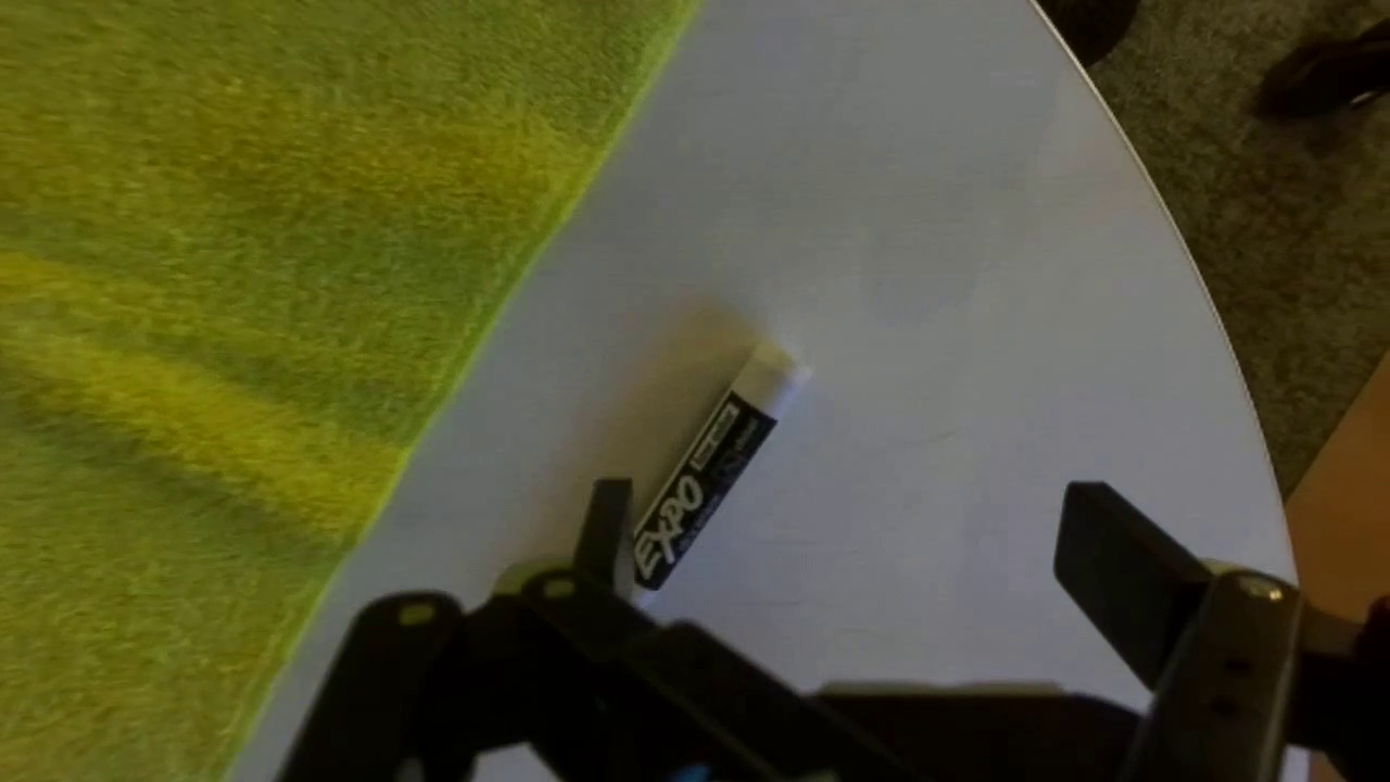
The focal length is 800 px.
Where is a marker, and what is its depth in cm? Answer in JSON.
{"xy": [712, 468], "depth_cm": 23.8}
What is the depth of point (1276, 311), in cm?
118.8
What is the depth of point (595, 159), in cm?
21.1
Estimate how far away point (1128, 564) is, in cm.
13.4
